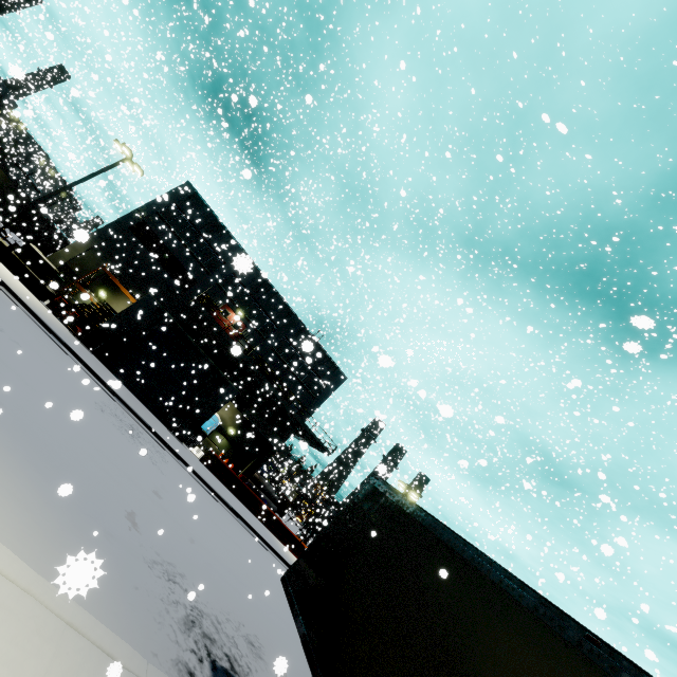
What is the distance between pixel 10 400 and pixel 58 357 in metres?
8.28

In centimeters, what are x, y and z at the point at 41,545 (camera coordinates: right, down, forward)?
(-445, 310, 507)

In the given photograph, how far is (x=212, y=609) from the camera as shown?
8.05 metres

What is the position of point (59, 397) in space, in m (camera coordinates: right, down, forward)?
(-8.94, 1.88, 10.85)

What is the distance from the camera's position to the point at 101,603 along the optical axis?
5145 millimetres

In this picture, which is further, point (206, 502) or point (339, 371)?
point (339, 371)

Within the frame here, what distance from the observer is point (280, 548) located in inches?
885

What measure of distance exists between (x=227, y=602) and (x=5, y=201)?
33544mm

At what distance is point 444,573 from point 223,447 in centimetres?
3003

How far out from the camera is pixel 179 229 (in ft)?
103

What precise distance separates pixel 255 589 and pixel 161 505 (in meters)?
4.67

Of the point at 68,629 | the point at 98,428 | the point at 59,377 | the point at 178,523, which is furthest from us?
the point at 59,377

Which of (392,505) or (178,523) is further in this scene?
(178,523)

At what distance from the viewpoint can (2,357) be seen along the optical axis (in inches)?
376

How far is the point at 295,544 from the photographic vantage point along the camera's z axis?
82.6 feet

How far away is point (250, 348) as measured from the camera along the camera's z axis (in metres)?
33.1

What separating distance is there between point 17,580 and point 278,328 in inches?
1212

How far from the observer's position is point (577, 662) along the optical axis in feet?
10.9

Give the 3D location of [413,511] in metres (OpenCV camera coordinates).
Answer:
(1.36, 3.15, 6.16)

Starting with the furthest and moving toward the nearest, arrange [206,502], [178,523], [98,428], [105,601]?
[206,502]
[98,428]
[178,523]
[105,601]

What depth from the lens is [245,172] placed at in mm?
5523

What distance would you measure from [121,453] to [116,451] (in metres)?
0.23

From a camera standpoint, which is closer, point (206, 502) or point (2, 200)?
point (206, 502)
